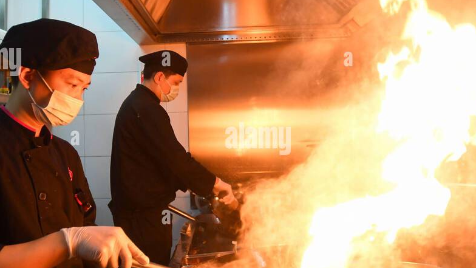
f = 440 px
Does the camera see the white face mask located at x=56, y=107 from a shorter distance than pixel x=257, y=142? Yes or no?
yes
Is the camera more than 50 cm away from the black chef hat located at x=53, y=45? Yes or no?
yes
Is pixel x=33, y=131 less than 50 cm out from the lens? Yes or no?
no
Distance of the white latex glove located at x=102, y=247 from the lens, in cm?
approximately 95.6 cm
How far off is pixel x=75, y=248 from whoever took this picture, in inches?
approximately 37.4 in
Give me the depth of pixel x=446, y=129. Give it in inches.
approximately 50.9 in
